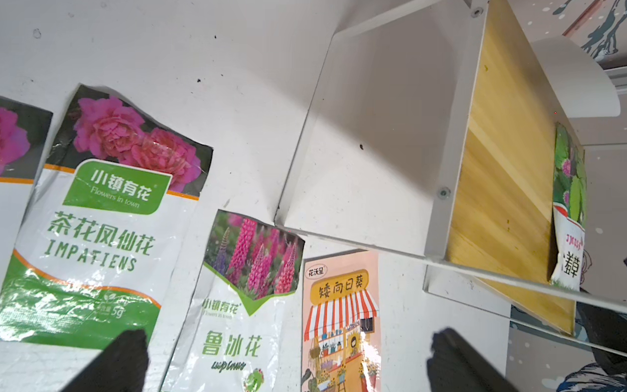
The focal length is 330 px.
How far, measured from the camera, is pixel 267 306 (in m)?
0.312

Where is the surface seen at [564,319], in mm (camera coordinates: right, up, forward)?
(243, -110, 362)

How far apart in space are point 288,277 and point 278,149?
0.372 feet

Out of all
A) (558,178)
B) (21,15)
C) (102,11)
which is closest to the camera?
(21,15)

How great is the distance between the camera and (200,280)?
26.8cm

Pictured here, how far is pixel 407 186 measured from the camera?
46.5 centimetres

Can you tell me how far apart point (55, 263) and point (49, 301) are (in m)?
0.022

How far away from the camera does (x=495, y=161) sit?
23.9 cm

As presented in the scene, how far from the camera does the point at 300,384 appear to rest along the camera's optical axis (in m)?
0.350

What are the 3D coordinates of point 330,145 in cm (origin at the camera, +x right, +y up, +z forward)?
(1.7, 5.2, 36.2)

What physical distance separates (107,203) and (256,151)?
4.97 inches

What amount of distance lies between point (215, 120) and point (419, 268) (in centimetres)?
35.0

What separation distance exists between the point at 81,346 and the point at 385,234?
0.327 meters

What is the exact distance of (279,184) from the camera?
0.318 m

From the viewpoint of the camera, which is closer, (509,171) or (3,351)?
(3,351)

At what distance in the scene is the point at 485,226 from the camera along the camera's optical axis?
23.0cm

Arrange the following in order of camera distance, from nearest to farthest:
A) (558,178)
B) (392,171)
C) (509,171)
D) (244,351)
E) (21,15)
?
(21,15) < (509,171) < (244,351) < (558,178) < (392,171)

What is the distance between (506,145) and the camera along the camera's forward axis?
25.0 centimetres

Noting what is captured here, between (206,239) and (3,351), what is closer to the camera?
(3,351)

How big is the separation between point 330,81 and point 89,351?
30.1 cm

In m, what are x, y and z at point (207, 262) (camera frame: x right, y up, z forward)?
(-0.086, -0.049, 0.271)

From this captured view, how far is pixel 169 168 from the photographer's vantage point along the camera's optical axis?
0.241 m
